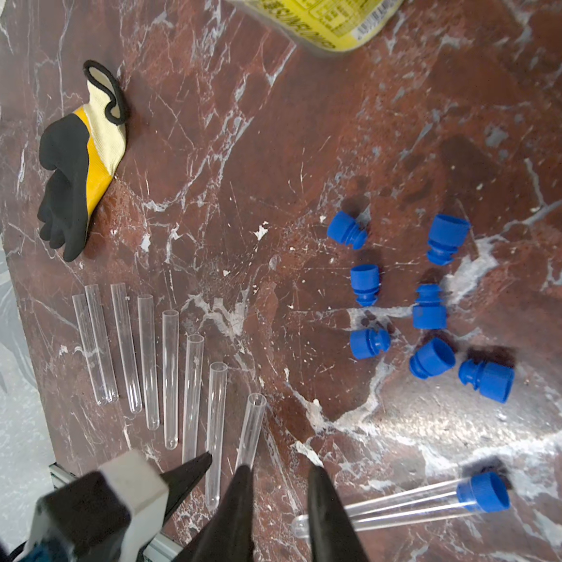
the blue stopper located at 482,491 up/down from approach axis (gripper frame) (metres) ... 0.065 down
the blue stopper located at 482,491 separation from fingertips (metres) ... 0.126
